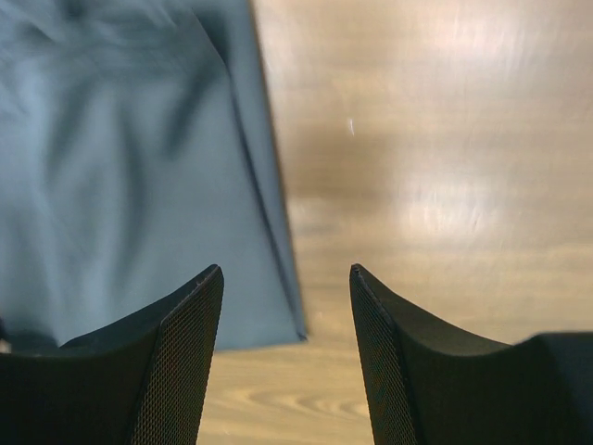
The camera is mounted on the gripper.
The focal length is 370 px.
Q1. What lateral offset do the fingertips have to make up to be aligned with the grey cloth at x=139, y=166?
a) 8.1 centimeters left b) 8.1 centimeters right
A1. a

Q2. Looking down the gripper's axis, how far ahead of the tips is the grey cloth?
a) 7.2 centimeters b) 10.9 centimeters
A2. a

